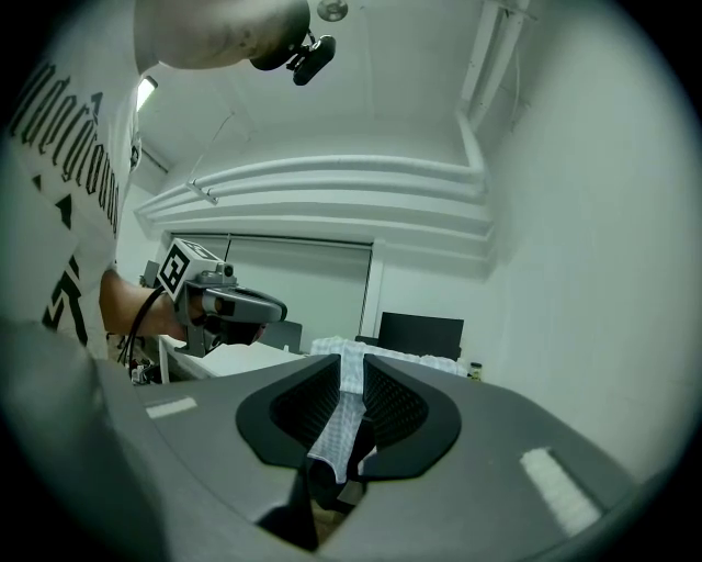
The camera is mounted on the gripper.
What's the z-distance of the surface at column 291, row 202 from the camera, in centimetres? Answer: 130.3 centimetres.
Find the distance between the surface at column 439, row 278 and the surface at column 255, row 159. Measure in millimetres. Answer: 2218 millimetres.
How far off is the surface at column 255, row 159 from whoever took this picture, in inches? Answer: 58.0 inches.
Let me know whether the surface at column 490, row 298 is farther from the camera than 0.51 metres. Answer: Yes.
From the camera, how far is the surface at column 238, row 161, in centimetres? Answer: 151.8 centimetres.
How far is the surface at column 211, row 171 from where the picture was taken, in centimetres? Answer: 159.1 centimetres.
